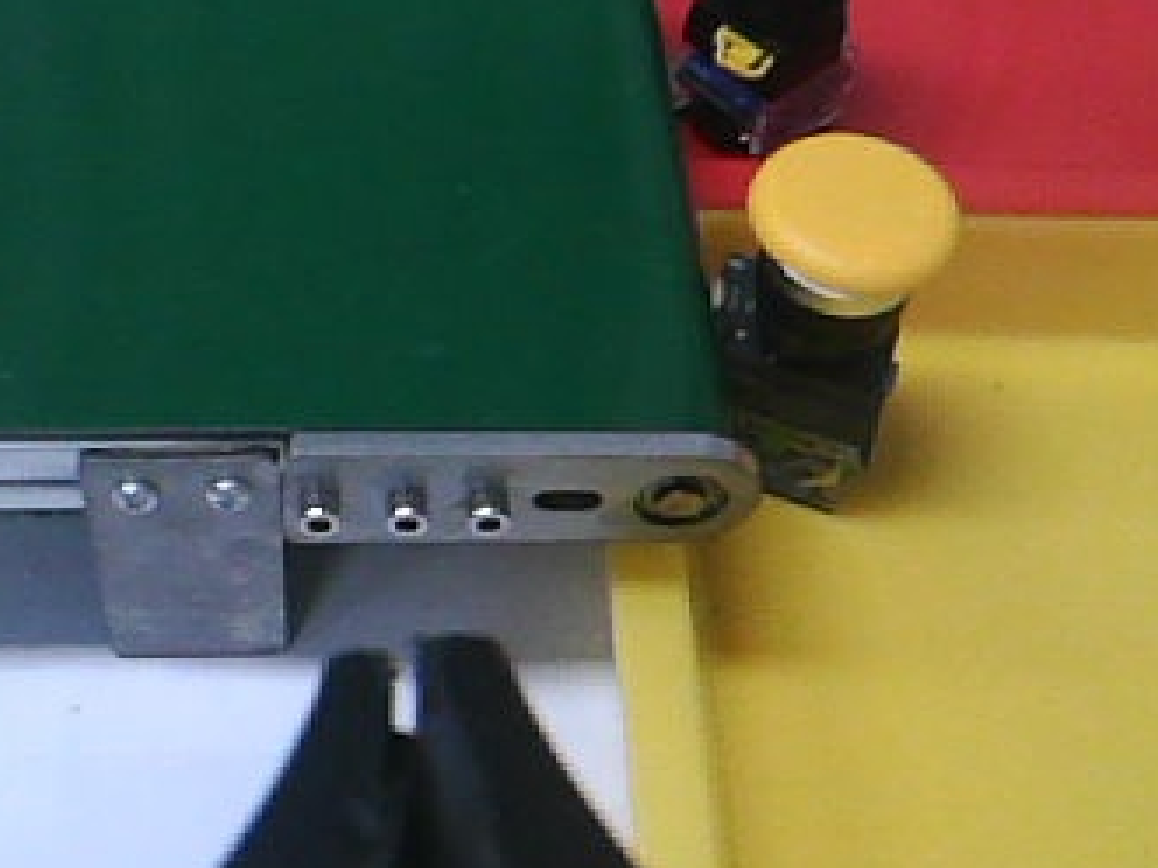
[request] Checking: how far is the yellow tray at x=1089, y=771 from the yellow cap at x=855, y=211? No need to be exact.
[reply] Approx. 5 inches.
